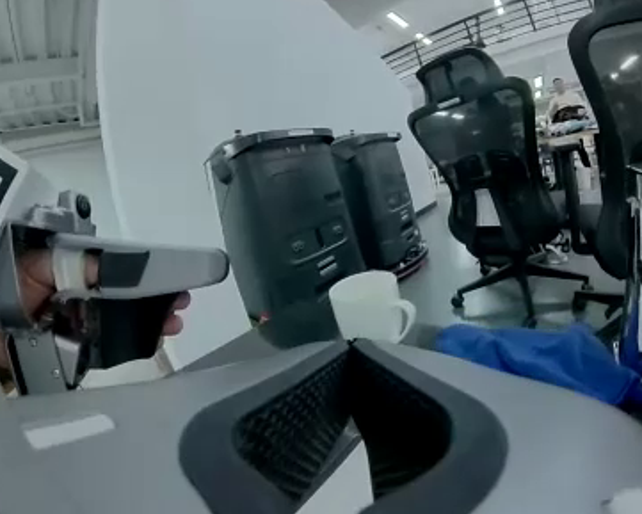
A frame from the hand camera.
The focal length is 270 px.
In this photo, of pixel [571, 68] and pixel [313, 164], the one closer to the camera is pixel [313, 164].
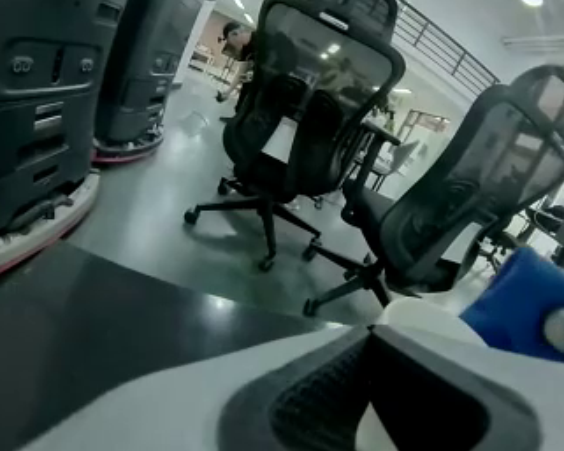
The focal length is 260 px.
In this photo, of pixel [236, 14] and pixel [366, 72], the one closer to the camera is pixel [366, 72].
